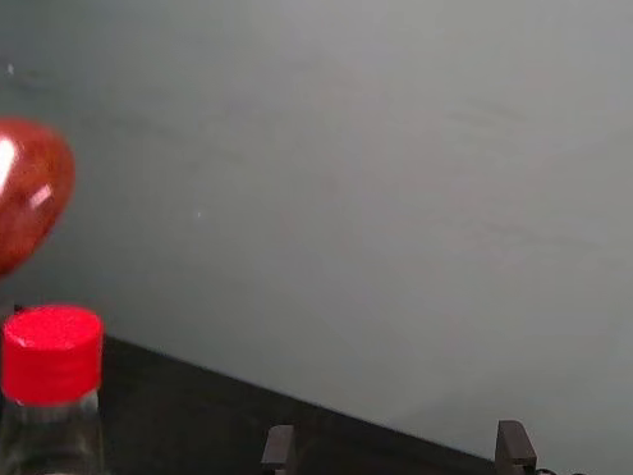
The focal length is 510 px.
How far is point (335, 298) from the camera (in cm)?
73.9
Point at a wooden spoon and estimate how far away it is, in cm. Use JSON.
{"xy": [13, 167], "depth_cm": 17.5}
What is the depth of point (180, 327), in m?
0.801
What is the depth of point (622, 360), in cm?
68.9
